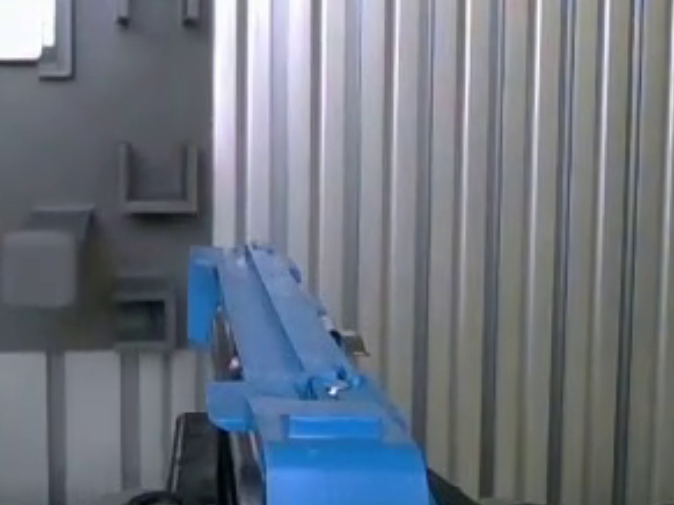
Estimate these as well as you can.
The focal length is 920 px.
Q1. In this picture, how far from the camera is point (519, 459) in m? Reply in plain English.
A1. Along the camera's viewing axis, point (519, 459) is 0.545 metres out.

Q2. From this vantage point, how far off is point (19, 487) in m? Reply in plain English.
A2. From the viewpoint of this photo, point (19, 487) is 0.476 metres away.

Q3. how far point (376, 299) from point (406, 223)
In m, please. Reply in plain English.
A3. distance from point (376, 299) to point (406, 223) is roughly 0.045 metres

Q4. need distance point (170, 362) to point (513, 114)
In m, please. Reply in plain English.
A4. The estimated distance from point (513, 114) to point (170, 362) is 0.231 metres.

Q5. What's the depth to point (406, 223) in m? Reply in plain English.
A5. Relative to the camera, point (406, 223) sits at a depth of 0.511 metres.

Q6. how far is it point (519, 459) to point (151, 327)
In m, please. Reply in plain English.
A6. From point (519, 459) to point (151, 327) it is 0.226 metres.

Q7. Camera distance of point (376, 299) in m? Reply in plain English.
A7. Point (376, 299) has a depth from the camera of 0.512 metres.

